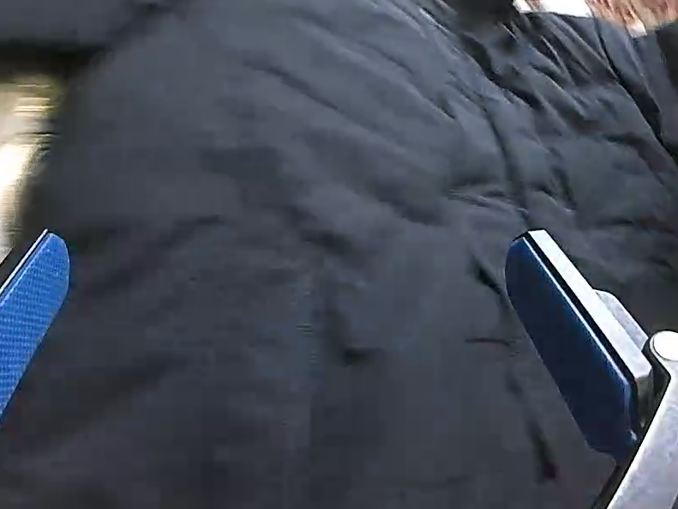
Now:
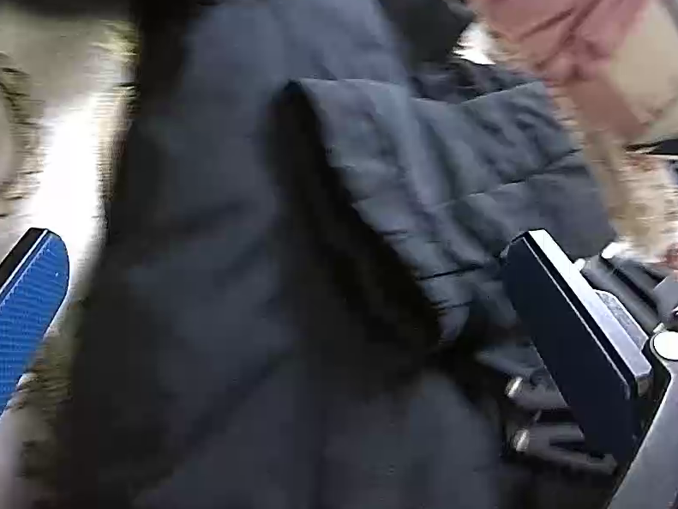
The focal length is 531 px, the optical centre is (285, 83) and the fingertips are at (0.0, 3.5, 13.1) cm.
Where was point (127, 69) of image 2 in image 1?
[39, 122]
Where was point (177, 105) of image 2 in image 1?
[65, 144]
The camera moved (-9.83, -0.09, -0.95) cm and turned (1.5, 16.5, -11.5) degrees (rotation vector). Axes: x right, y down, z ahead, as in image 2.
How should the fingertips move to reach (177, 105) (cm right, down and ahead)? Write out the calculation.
Same point in image 1: (65, 144)
Lens distortion: large, but it mostly cancels out here
Corrected for the turn = (65, 144) rotated by (-1.5, -16.5, 11.5) degrees = (-157, 100)
Disparity in x = -157 - 177 = -334 px
Pixels from centre = -157 - 285 = -442 px
Depth = (focal length · move right - pixels from centre · move ahead) / disparity = (531 · (-9.83) - (-442) · (-0.95)) / (-334) = (-5219.73 - 419.9) / (-334) = -5639.63 / (-334) = 16.9 cm
Right of the camera = (x - centre x) · depth / focal length = (177 - 285) · 16.9 / 531 = -3.4 cm
Down from the camera = (y - centre y) · depth / focal length = (105 - 83) · 16.9 / 531 = 0.7 cm
From the fingertips = (right, down, depth) - fingertips = (-3.4, 0.7, 16.9) - (0.0, 3.5, 13.1) = (-3.4, -2.8, 3.8) cm
Between the fingers? no
